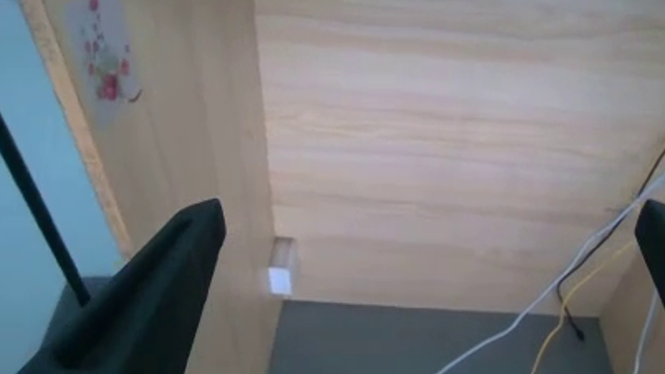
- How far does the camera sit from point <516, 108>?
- 89.6 centimetres.
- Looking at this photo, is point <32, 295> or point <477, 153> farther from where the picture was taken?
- Point <32, 295>.
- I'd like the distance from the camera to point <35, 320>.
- 116.7 centimetres.
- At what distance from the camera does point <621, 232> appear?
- 104.0 centimetres.
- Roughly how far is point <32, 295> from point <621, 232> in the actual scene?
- 118.3 centimetres.
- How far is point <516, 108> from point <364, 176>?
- 28.5 centimetres.
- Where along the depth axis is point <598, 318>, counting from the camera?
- 120.0 centimetres.
